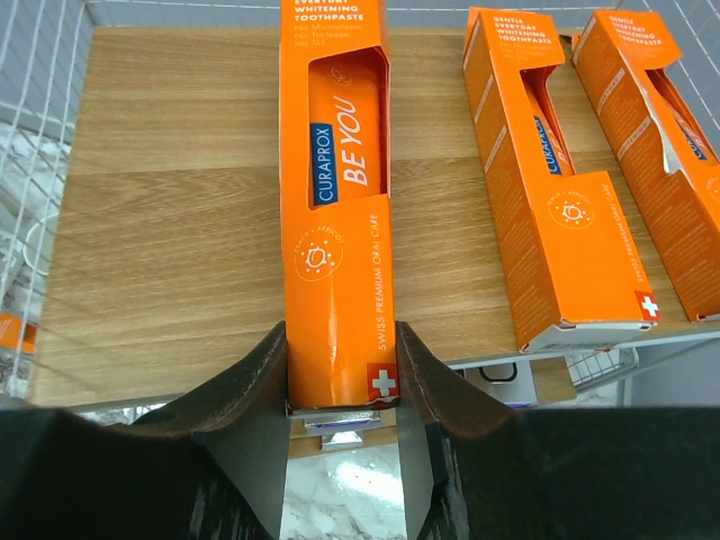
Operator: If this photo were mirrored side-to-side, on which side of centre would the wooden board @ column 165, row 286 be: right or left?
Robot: right
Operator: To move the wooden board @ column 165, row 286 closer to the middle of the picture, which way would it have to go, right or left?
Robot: right
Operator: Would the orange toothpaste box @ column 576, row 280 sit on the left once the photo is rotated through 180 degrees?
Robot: yes
